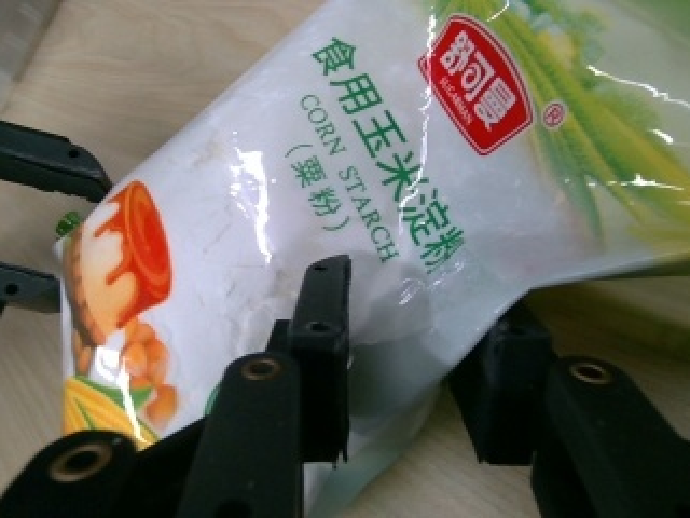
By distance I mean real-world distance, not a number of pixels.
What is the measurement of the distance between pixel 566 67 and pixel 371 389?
7.4cm

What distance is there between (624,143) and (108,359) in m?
0.117

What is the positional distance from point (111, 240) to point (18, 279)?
0.033 metres

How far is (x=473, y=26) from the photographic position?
0.107m

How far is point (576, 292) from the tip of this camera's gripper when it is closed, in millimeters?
46

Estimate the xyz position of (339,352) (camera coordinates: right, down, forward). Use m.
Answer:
(-0.001, 0.014, 0.069)

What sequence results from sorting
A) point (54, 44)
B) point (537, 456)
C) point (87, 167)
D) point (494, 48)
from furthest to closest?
point (54, 44) → point (87, 167) → point (494, 48) → point (537, 456)

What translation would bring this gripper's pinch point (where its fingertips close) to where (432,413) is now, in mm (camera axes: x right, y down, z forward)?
(12, 30, 5)

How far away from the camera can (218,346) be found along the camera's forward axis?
92 millimetres

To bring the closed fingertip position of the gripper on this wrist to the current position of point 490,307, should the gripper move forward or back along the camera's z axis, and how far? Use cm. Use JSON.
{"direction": "back", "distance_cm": 3.2}

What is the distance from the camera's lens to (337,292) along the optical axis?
7.9 centimetres

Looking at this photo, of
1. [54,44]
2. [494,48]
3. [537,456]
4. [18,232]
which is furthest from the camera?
[54,44]

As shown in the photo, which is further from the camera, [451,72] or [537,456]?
[451,72]

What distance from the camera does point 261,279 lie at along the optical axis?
0.091m

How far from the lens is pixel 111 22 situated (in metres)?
0.301

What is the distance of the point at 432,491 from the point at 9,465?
198 mm

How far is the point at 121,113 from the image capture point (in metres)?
0.254

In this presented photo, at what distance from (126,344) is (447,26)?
0.106 meters

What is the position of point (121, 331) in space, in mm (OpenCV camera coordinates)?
(-51, 17, 108)

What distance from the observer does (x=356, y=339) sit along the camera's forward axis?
8.8 centimetres

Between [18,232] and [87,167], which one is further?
[18,232]

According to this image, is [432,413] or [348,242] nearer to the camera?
[348,242]

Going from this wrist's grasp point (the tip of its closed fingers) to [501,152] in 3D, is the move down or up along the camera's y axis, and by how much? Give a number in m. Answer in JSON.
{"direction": "up", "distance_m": 0.028}

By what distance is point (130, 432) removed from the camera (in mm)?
96

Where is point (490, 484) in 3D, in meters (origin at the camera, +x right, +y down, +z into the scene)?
(0.033, 0.051, 0.105)

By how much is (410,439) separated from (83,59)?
321 millimetres

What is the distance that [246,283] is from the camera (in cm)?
9.2
